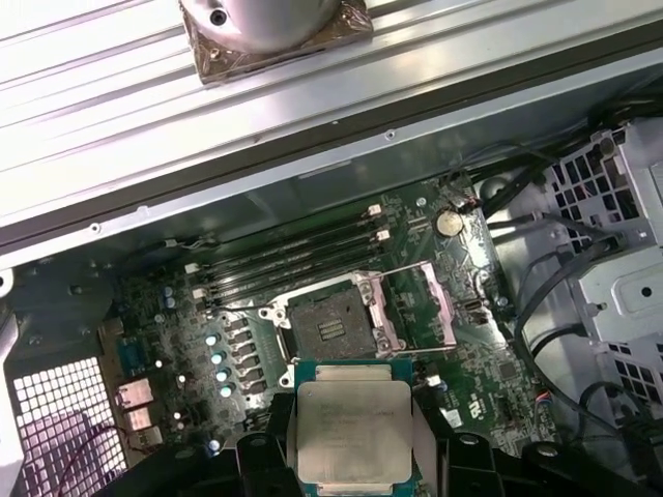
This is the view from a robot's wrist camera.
Query: How much distance separates the camera from the surface at (104, 455) (inches)? Just the number.
Result: 10.4
Query: how far away is the cpu cover at (420, 302) from the camera in this shot
Use inches. Just the number.
Result: 12.7
Query: I wonder if the surface at (104, 103) is further away from the camera than the surface at (584, 197).
Result: yes
Query: how far away is the surface at (247, 75) from the camera in this shot
Use inches. Just the number.
Result: 14.4
